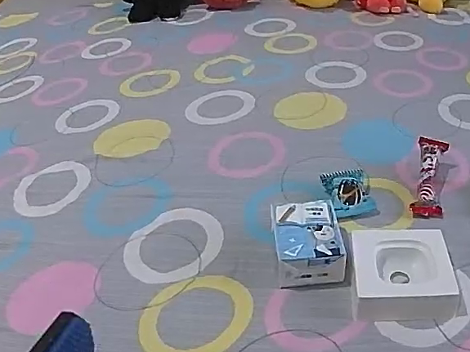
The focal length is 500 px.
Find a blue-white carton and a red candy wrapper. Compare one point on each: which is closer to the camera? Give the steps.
Blue-white carton: at (310, 252), depth ≈ 46.3 cm
Red candy wrapper: at (430, 175), depth ≈ 58.0 cm
Comparison: 46.3 < 58.0
Closer to the camera: blue-white carton
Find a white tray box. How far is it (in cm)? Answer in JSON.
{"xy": [405, 273], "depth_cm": 48.6}
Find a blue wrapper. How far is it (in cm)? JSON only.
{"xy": [346, 191], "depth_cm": 57.0}
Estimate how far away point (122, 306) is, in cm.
45.9
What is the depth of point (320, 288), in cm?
47.8
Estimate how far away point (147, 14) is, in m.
1.110
